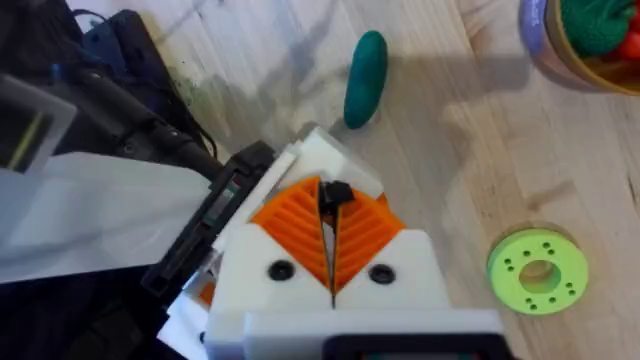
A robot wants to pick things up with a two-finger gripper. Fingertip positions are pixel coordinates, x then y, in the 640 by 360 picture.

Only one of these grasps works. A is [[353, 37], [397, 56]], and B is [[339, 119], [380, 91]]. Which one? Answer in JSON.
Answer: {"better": "A", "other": "finger_hits_object"}

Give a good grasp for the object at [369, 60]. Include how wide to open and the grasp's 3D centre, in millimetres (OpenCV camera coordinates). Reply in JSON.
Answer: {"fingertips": [[339, 76], [395, 88]], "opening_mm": 55, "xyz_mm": [41, -88, 350]}

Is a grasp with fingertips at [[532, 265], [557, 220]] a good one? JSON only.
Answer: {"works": true}

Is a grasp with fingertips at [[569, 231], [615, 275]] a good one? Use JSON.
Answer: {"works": false, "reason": "finger_hits_object"}

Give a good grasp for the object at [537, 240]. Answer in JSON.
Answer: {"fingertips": [[485, 293], [534, 267]]}

